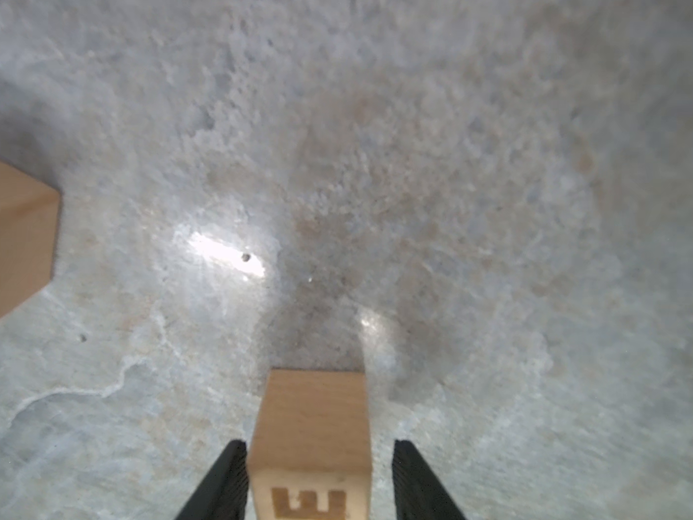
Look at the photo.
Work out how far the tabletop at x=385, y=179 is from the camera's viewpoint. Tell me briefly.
Approximately 0.076 m.
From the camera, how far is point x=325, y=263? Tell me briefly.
Somewhere near 0.085 m.
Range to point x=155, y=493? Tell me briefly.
Looks like 0.132 m.
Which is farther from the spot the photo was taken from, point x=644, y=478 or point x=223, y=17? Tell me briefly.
My answer is point x=644, y=478.
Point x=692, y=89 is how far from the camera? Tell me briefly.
Somewhere near 0.069 m.
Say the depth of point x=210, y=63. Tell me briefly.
Maybe 0.066 m.
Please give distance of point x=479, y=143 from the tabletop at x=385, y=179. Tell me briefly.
About 0.021 m, straight-line.
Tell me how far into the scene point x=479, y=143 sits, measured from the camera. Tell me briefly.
0.073 m, roughly.
